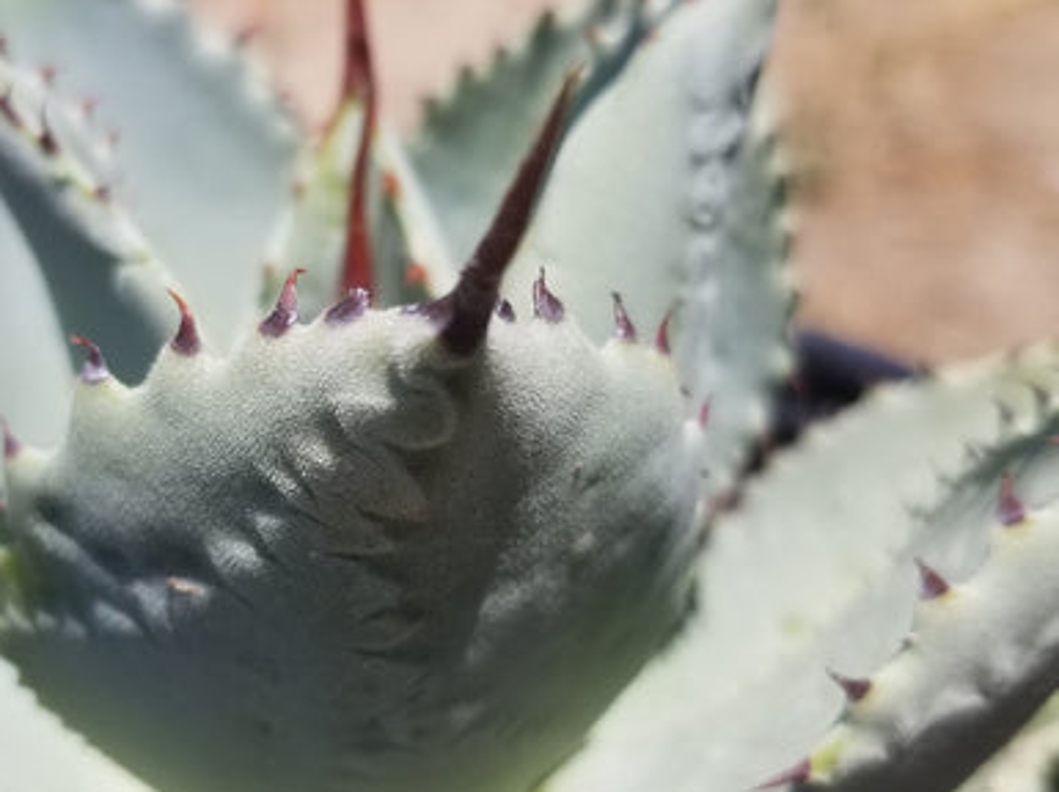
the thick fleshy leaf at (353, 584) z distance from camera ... 0.22 meters
